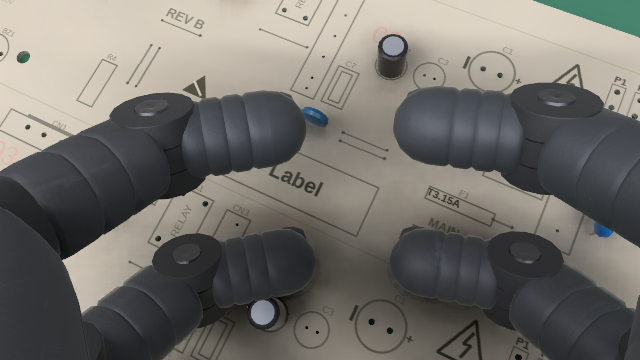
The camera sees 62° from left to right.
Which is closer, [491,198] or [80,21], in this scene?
[491,198]

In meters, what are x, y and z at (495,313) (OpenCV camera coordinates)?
(0.040, 0.030, 0.120)

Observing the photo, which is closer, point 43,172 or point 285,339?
point 43,172

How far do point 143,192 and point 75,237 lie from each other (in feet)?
0.046

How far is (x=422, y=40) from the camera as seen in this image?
0.155m

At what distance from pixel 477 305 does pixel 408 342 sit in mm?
21

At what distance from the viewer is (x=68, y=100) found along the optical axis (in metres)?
0.158

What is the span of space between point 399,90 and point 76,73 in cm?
9.7

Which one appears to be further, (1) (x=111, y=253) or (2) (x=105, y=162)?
(1) (x=111, y=253)

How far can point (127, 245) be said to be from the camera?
0.145 metres

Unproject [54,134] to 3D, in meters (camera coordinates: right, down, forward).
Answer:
(-0.078, -0.013, 0.156)

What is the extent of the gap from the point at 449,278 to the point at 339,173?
4.3 cm

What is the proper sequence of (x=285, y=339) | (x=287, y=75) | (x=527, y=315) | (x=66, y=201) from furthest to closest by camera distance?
(x=287, y=75) > (x=285, y=339) > (x=527, y=315) > (x=66, y=201)

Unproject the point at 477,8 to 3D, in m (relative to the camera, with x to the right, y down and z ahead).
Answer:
(0.046, -0.050, 0.156)

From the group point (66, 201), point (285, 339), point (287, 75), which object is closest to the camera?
point (66, 201)

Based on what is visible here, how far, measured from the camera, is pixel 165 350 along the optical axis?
112 mm

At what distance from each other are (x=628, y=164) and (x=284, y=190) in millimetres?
86

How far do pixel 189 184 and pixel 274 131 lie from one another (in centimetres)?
2.0

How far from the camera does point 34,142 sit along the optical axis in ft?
0.510

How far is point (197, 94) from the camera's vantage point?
0.511 ft

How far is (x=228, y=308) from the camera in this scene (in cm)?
12.9

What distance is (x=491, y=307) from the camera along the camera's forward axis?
120 millimetres

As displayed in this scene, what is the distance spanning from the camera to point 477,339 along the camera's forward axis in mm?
132
